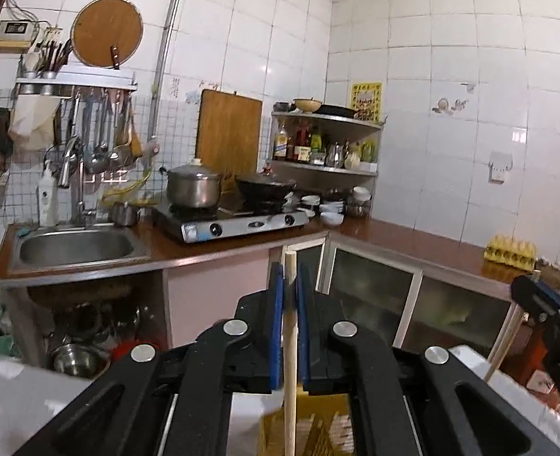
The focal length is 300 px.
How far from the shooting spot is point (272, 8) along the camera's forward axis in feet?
5.13

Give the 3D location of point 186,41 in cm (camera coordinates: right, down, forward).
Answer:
(-50.5, -96.3, 127.6)

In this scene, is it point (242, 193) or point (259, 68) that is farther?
point (259, 68)

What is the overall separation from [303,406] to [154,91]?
144.3 centimetres

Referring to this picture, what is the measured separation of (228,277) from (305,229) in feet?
1.66

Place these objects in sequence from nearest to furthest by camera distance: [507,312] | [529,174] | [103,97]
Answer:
[507,312] → [103,97] → [529,174]

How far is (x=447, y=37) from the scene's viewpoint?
1371 millimetres

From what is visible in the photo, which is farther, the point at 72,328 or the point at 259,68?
the point at 259,68

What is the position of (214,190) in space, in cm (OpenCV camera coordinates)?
(-27.8, -15.6, 122.0)

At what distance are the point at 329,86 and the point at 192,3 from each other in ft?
4.06

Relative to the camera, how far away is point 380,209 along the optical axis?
1934 mm

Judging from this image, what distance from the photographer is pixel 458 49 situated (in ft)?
4.40

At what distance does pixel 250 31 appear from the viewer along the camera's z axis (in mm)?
1520

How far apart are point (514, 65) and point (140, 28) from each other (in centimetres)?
205.6

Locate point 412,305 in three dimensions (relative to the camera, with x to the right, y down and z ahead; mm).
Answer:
(615, 375, 1258)

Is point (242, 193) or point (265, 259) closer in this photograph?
point (265, 259)

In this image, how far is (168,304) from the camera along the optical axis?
3.280 feet

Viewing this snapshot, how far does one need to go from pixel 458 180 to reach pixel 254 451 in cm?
172.6

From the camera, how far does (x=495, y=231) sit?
1.39 m

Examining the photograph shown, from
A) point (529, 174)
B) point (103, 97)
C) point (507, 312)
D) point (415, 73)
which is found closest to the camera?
point (507, 312)

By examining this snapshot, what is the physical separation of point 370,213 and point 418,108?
0.79 meters

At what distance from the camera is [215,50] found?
4.623 ft

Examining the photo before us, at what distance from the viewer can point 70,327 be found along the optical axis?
1104mm
